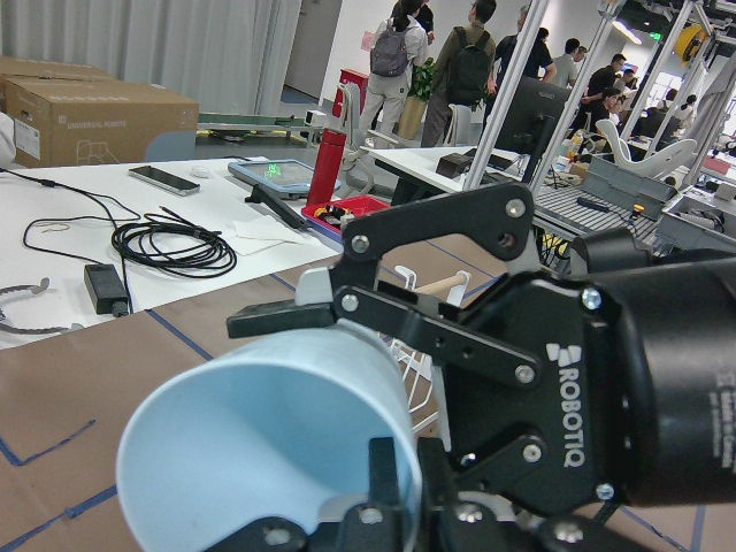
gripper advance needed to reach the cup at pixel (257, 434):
2.9 cm.
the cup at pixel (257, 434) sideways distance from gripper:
Left: 5.3 cm.
